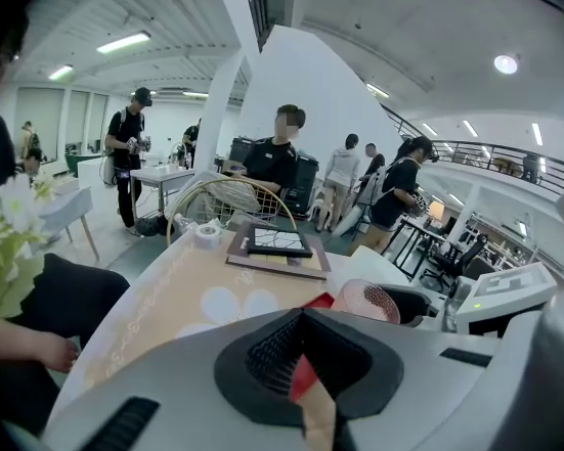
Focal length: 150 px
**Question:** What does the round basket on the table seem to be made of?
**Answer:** It seems to be made of thin metal wire.

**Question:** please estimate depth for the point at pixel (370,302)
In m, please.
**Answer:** Approximately 0.16 m

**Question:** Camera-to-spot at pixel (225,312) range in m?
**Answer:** Approximately 0.22 m

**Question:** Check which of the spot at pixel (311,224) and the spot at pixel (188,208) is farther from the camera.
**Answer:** The spot at pixel (311,224)

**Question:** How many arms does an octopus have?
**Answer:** An octopus has eight arms.

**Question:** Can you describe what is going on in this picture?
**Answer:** A gripper reaches over a table with several items on it, inside a large, bright indoor workspace. A person sits at the far side of the table, and several other people stand around the room, some holding equipment. There are desks, chairs and an upper level with a railing in the background.

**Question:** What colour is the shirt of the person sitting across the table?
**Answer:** The shirt is black.

